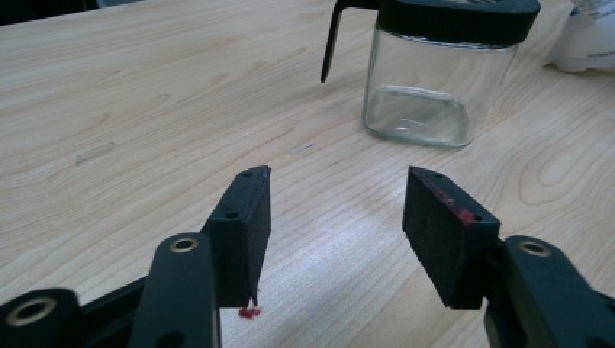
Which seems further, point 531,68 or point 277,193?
point 531,68

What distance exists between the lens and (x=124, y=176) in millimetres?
176

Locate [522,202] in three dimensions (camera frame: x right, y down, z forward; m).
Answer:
(0.115, 0.015, 0.165)

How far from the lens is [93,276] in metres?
0.13

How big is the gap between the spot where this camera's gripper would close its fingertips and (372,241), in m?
0.05

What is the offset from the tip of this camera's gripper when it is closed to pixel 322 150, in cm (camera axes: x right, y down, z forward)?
(-0.1, -2.1, 8.2)

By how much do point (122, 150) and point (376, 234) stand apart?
0.16 m

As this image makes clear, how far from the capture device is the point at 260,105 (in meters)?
0.23

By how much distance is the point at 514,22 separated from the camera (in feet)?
0.45

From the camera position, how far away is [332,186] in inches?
6.80

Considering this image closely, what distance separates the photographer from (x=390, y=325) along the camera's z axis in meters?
0.12

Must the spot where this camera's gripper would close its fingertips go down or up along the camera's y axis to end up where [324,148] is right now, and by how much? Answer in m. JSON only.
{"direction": "up", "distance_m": 0.022}

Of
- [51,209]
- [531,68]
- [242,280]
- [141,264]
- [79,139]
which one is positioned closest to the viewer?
[242,280]

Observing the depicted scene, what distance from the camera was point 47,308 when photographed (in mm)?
52

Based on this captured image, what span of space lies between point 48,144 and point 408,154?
224 millimetres

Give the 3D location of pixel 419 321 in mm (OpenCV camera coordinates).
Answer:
(44, 58, 122)

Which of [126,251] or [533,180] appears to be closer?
[126,251]

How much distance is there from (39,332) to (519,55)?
0.37m

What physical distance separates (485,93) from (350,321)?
0.14m

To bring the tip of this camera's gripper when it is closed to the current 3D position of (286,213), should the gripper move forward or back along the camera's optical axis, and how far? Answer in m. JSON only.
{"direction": "forward", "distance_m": 0.046}

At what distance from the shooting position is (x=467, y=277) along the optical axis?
0.07 m

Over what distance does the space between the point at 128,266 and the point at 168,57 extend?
210 millimetres

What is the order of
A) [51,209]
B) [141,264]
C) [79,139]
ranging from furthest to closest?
[79,139]
[51,209]
[141,264]

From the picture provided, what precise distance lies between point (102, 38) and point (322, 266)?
32.2cm

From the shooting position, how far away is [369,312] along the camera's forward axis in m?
0.12

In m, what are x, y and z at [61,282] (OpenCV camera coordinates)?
(-0.104, 0.046, 0.132)

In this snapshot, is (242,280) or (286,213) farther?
(286,213)
